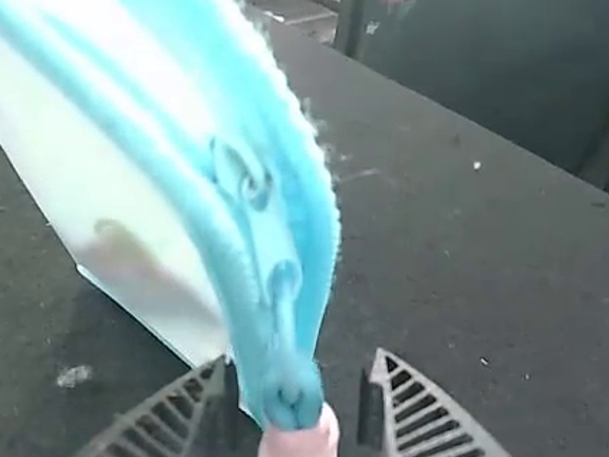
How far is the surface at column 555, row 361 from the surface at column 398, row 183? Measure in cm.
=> 14.6
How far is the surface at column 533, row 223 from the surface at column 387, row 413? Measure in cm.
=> 31.0
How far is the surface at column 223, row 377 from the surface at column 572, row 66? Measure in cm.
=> 59.7
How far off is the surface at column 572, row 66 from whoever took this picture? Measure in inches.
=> 24.7
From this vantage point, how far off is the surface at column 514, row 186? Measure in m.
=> 0.423
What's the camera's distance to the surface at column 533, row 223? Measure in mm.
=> 394
